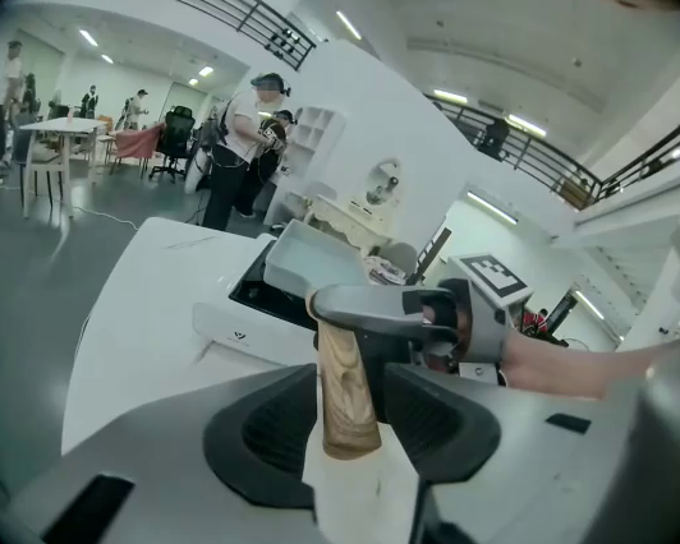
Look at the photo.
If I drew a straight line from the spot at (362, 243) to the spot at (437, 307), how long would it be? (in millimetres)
Estimated: 1861 millimetres.

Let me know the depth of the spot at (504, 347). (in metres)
Depth: 0.110 metres.

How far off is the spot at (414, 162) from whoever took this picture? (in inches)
It's about 76.5 inches away.

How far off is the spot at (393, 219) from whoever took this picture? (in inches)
It's 85.6 inches away.

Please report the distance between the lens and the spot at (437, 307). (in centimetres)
The depth is 14.2 centimetres.

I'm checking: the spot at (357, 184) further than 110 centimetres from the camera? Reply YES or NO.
YES

